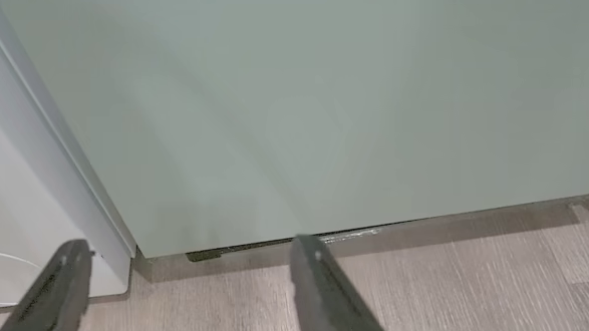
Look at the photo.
Q: camera to the point at 113,141 distance pls
Round it. Spell it out.
A: Twenty-nine centimetres
Q: Okay, the point at 390,308 versus the point at 90,130: which one's closer to the camera?
A: The point at 90,130
Q: Q: distance between the point at 305,103 and the point at 390,308? Round it. Spell it out.
A: Twenty-five centimetres
Q: So how far is the point at 564,81 from the point at 113,141? Round it. Spell it out.
A: Twenty-seven centimetres
